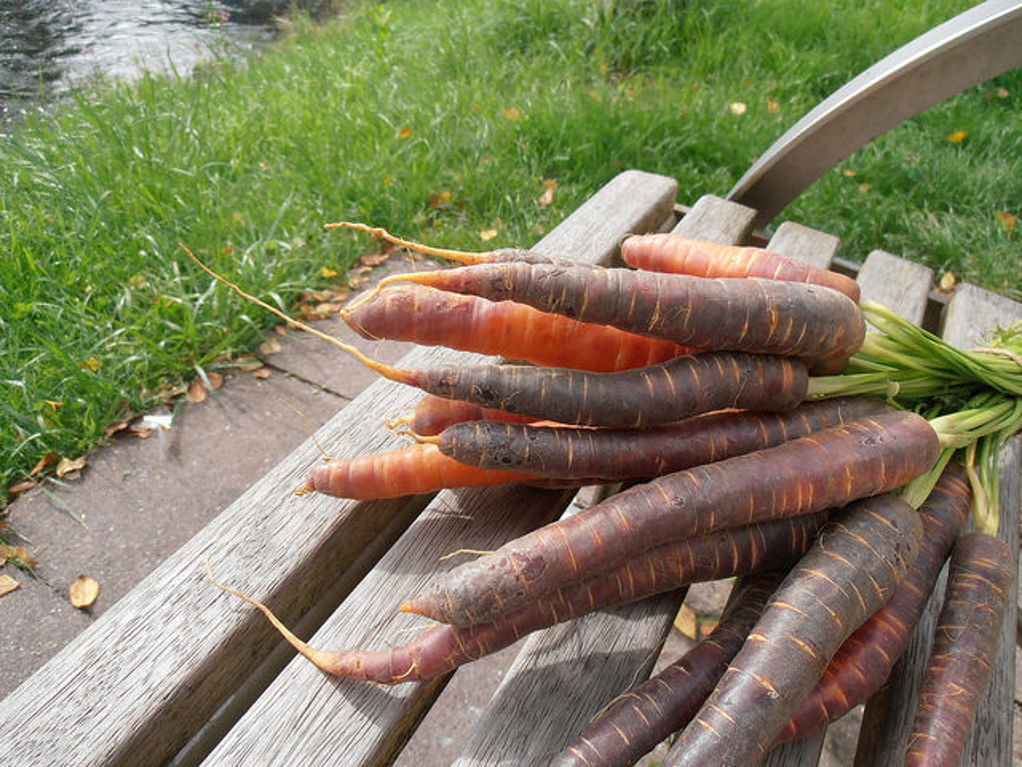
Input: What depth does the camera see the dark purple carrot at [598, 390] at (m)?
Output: 0.367 m
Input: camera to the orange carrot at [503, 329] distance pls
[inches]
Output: 15.6 in
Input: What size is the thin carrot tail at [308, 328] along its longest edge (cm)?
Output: 10.5 cm
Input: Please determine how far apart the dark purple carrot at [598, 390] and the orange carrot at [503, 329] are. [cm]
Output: 5.2 cm
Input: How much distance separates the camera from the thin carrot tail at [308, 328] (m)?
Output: 0.371 m
